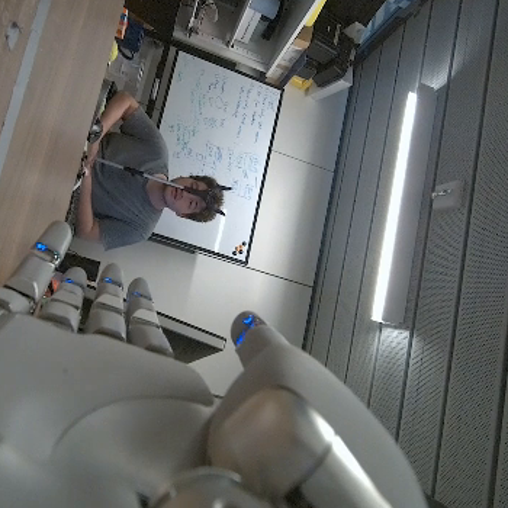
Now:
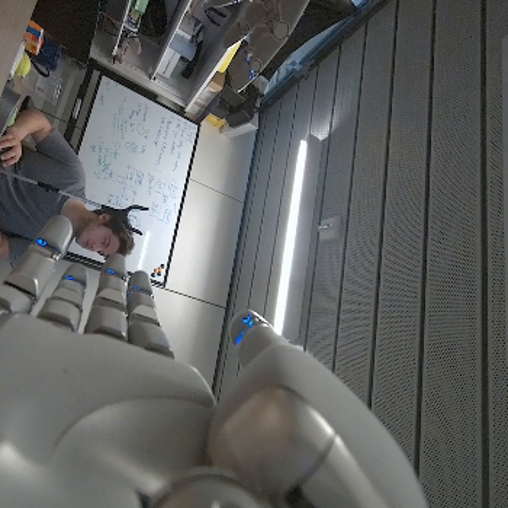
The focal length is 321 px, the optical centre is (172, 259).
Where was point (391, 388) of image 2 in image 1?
out of view
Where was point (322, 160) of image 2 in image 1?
[438, 113]
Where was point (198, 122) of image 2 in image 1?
[281, 87]
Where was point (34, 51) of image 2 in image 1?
[120, 35]
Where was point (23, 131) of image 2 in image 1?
[116, 115]
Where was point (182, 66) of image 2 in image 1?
[262, 26]
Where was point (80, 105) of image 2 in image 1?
[158, 85]
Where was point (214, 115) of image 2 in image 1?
[298, 76]
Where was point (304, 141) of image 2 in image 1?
[412, 93]
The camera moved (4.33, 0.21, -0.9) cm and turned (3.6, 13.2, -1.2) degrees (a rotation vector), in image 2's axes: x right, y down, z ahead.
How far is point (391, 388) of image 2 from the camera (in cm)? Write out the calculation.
In image 1: out of view, so can't triangulate
Estimated depth ≈ 134.8 cm
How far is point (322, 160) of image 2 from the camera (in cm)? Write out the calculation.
In image 1: (438, 113)
Lens distortion: small, but non-square pixels can throw off triangulation
Estimated depth ≈ 210.7 cm
